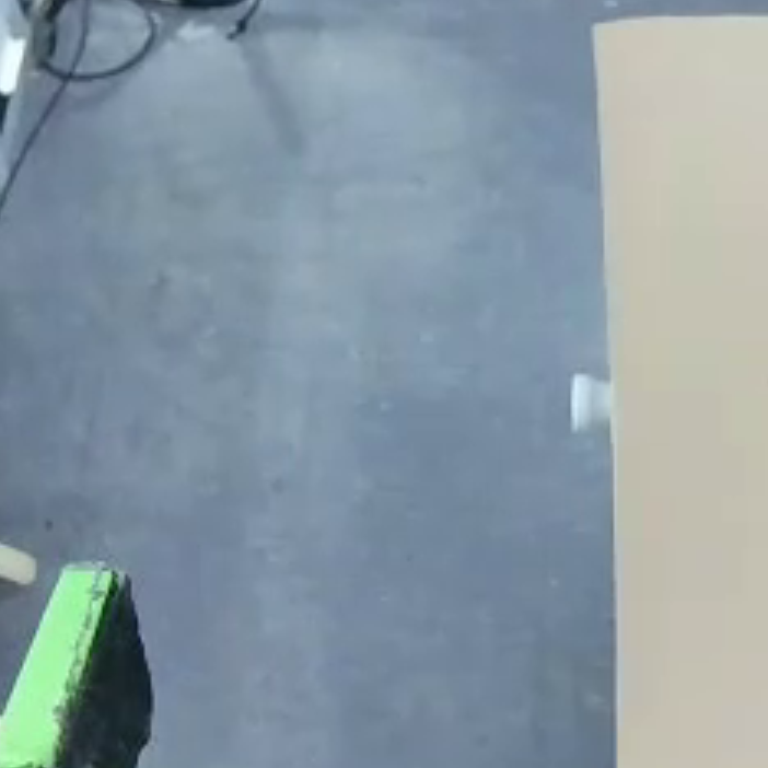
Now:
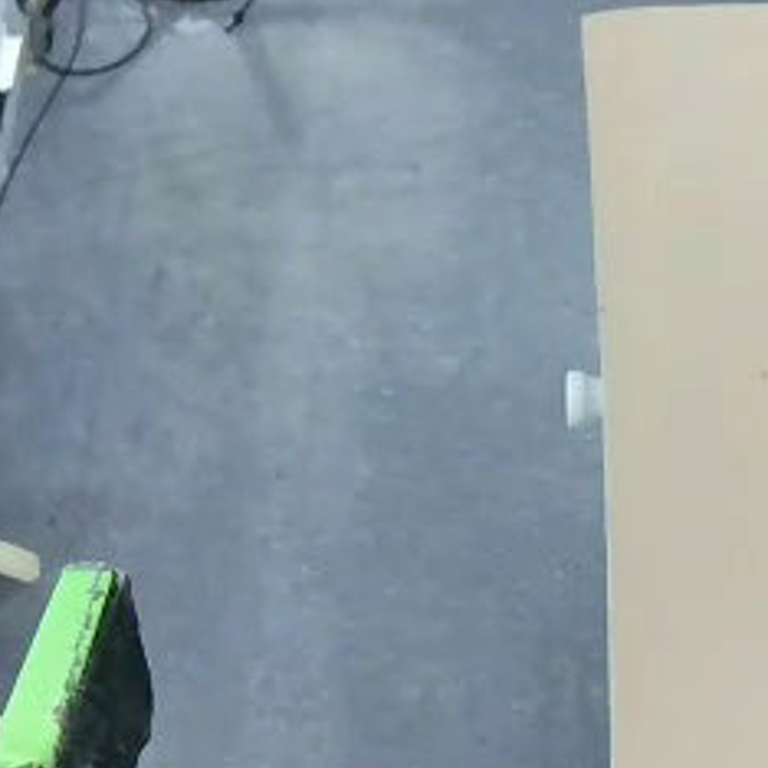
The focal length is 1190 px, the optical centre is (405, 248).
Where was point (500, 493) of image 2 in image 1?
[497, 504]
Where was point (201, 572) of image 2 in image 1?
[197, 578]
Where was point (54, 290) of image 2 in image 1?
[54, 294]
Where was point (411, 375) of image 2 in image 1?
[410, 385]
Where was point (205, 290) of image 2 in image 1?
[205, 297]
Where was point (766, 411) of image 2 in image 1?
out of view
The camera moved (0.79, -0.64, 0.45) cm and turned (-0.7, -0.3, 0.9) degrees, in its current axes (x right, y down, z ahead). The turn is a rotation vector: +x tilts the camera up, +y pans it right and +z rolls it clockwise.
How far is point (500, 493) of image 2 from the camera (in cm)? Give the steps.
In image 1: (497, 504)
Lens distortion: small
With the camera's turn undone = (497, 504) rotated by (0.7, 0.3, -0.9) degrees = (507, 487)
Disparity in x = 507 - 500 = 7 px, too small to triangulate
Depth by eye ≈ 142.5 cm
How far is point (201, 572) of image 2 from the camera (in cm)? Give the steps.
In image 1: (197, 578)
Lens distortion: too large to triangulate
Depth by eye ≈ 142.2 cm
